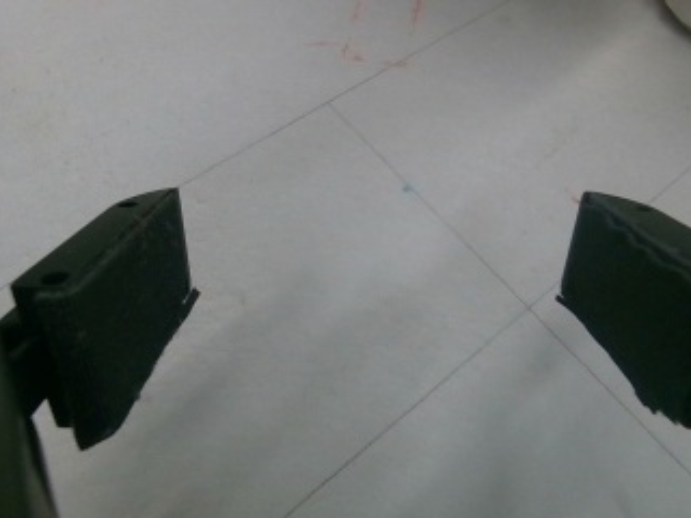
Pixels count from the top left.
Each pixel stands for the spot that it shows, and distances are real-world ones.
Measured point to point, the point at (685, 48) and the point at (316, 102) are 14.2 cm apart.
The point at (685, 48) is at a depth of 17.6 cm.
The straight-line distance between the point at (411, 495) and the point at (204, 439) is 5.1 cm.
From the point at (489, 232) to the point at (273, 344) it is 7.1 cm.
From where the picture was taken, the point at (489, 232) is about 14.0 cm away.
